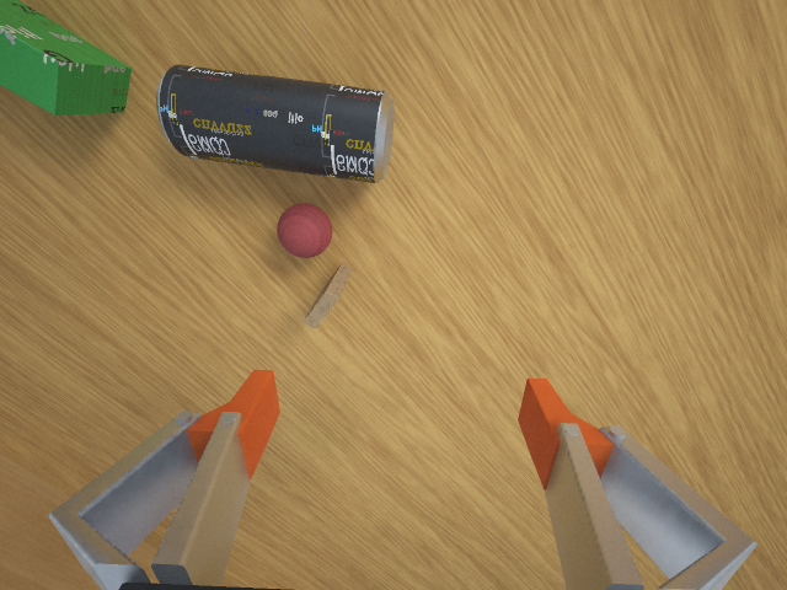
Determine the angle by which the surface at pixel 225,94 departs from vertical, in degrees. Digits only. 55
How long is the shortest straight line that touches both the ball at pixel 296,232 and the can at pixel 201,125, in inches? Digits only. 1
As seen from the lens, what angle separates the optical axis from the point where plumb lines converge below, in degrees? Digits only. 29
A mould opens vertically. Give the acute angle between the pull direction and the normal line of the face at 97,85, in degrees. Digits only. 90
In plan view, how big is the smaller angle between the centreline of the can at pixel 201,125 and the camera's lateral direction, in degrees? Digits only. 6
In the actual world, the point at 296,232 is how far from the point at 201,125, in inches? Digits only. 3
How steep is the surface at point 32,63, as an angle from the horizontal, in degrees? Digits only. 0
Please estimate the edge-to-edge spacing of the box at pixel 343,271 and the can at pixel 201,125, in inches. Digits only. 3
